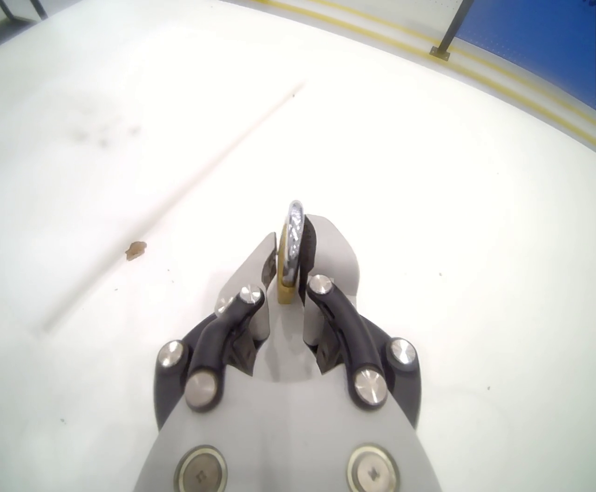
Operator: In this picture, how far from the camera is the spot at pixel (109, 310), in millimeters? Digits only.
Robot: 131
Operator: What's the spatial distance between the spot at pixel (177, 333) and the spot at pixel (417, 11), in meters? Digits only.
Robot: 2.155
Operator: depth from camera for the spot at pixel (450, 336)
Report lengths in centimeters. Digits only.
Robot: 14.0
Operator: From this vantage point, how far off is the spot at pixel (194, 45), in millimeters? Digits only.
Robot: 256
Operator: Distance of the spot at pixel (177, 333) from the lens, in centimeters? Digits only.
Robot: 12.9
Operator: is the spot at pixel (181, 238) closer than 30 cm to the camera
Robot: yes
